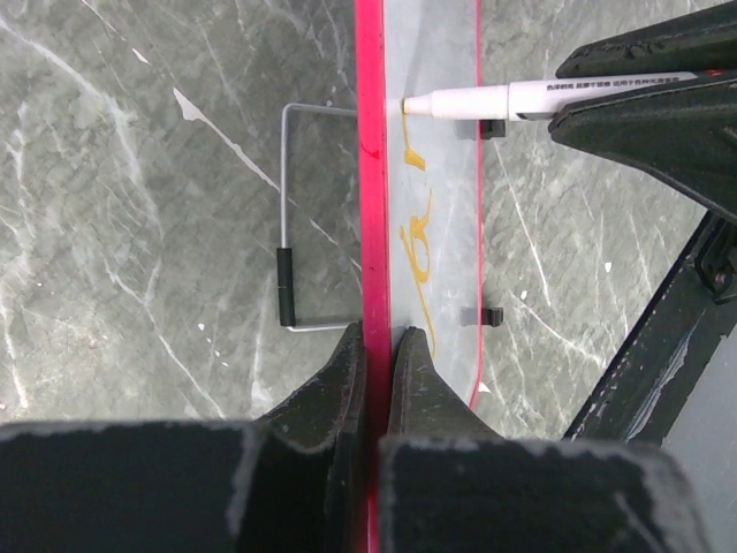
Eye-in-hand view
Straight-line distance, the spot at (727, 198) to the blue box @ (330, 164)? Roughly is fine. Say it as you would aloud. Blue box not visible
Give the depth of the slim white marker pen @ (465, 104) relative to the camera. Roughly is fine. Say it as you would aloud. Five inches
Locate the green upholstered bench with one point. Green upholstered bench not visible
